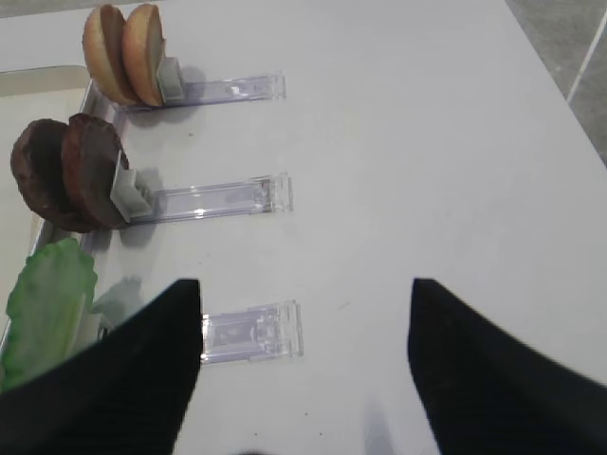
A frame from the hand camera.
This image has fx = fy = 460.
- which farther the spot at pixel column 318, row 303 vs the spot at pixel column 429, row 55: The spot at pixel column 429, row 55
- depth diff the spot at pixel column 300, row 75 - the spot at pixel column 264, row 395: 194 mm
- lens-to-spot at pixel column 553, row 309 distance: 325 mm
